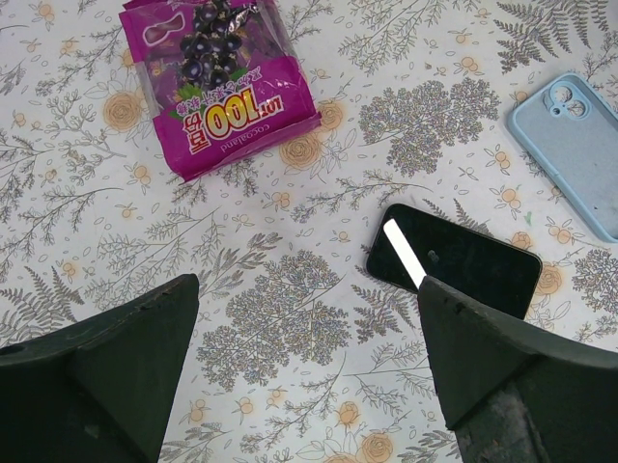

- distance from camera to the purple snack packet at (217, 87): 28.9 centimetres
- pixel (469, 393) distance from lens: 10.0 centimetres
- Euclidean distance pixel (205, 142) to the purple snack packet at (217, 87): 4.2 centimetres
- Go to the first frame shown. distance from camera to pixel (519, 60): 35.1 centimetres
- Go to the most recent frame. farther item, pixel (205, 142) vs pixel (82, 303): pixel (82, 303)
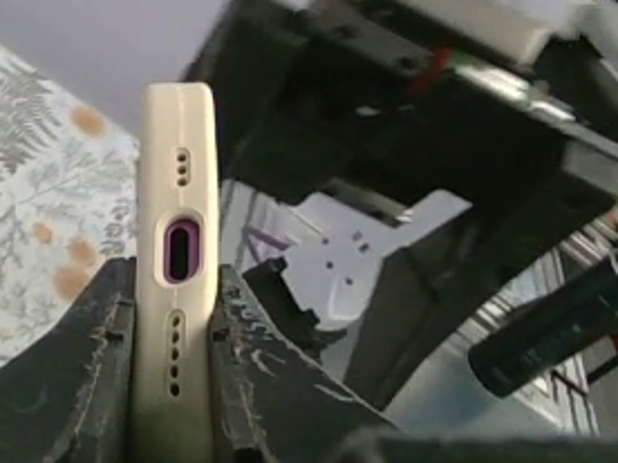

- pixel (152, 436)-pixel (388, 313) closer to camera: pixel (152, 436)
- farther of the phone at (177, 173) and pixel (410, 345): pixel (410, 345)
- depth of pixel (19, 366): 9.4 centimetres
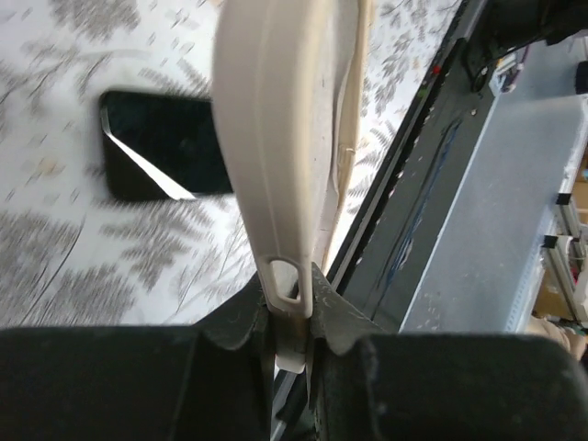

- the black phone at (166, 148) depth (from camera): 23.7 centimetres
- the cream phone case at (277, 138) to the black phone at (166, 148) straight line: 20.1 centimetres
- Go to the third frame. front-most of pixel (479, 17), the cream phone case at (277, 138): the cream phone case at (277, 138)
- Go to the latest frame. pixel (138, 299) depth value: 24.2 centimetres
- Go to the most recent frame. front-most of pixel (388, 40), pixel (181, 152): pixel (181, 152)
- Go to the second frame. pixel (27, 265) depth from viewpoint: 70.1 centimetres
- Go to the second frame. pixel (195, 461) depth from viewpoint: 11.0 centimetres
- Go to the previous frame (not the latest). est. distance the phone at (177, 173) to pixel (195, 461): 4.1 centimetres
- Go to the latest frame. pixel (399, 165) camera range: 41.4 centimetres
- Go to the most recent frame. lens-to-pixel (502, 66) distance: 54.1 centimetres
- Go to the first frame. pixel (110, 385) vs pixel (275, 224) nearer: pixel (110, 385)
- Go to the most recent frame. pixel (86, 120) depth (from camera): 21.2 centimetres
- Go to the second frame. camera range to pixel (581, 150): 25.0 centimetres
